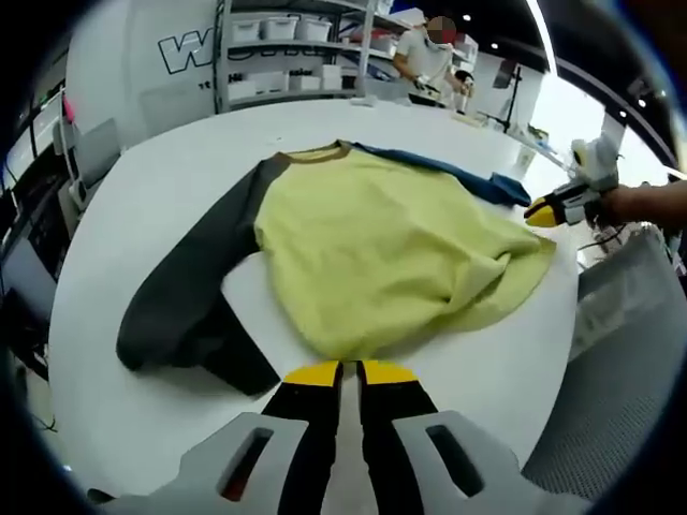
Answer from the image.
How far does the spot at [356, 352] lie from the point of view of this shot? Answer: Its depth is about 12.9 cm.
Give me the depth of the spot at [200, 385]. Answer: Its depth is about 10.6 cm.
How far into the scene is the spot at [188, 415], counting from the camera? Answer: I'd say 8.9 cm.
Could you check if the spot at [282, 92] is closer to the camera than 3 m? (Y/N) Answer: Y
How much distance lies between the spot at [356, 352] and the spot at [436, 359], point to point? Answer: About 5.8 cm, straight-line.
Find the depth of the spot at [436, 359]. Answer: I'd say 13.8 cm.
